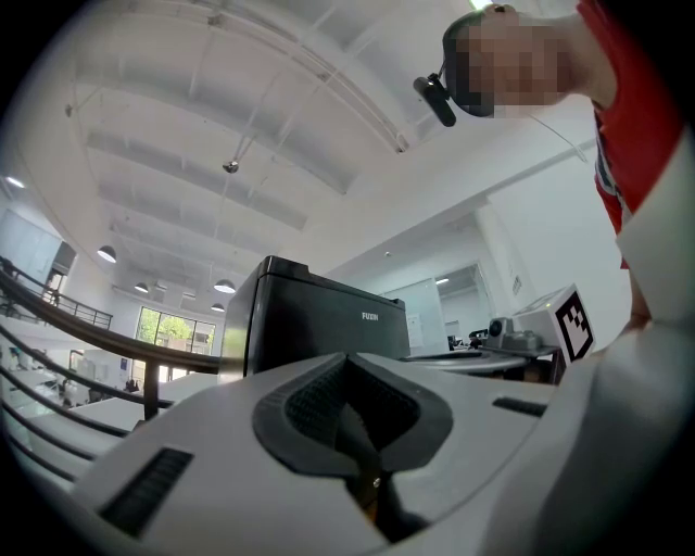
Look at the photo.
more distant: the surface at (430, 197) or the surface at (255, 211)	the surface at (255, 211)
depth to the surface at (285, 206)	3.2 m
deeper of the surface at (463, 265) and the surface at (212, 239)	the surface at (212, 239)
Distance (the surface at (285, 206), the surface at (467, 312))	5.7 m
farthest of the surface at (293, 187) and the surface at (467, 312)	the surface at (467, 312)
